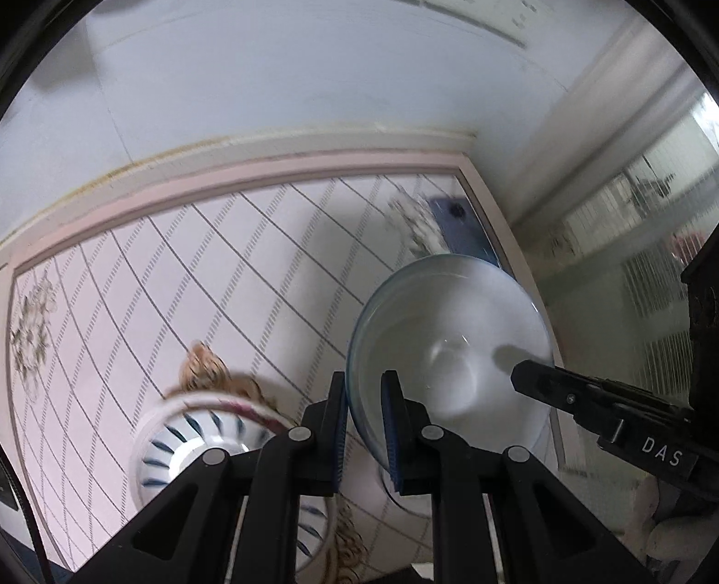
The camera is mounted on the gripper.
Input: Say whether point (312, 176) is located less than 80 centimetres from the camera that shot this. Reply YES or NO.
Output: YES.
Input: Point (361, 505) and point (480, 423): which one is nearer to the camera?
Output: Point (480, 423).
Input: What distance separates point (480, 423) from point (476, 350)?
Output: 4.6 centimetres.
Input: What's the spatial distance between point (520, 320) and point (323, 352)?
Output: 18.7 centimetres.
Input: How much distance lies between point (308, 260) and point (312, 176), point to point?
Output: 12.8 centimetres.
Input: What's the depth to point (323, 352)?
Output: 27.3 centimetres.
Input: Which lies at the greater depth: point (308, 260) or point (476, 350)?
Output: Point (308, 260).
